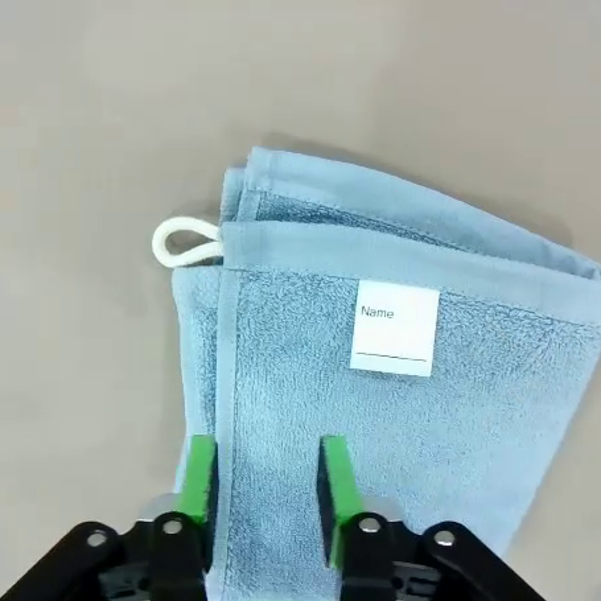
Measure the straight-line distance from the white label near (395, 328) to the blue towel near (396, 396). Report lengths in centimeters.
2.8 centimeters or so.
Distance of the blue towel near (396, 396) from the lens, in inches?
Close to 7.3 inches.
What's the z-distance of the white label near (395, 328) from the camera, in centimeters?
Maybe 18.1 centimeters.
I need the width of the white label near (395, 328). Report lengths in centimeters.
3.2 centimeters, roughly.
